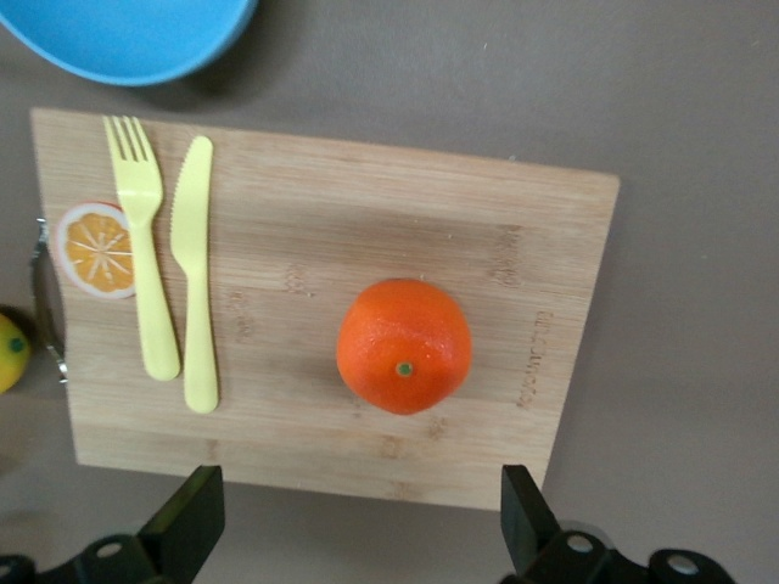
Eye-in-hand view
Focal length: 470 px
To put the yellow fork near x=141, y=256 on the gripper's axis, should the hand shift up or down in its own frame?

Up

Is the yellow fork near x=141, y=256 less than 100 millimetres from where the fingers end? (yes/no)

No

